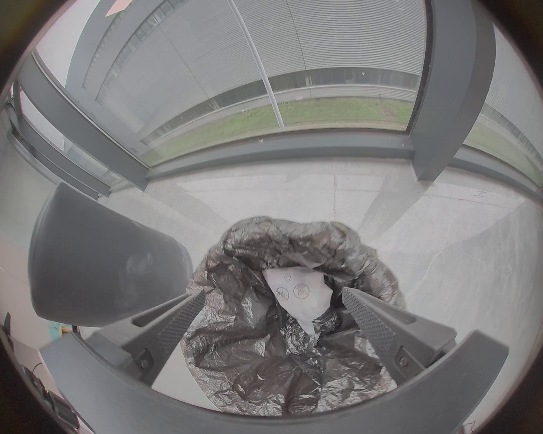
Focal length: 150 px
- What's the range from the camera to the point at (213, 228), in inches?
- 18.6 in.
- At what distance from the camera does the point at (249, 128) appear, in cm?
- About 47.5 cm.
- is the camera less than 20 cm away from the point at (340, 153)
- no
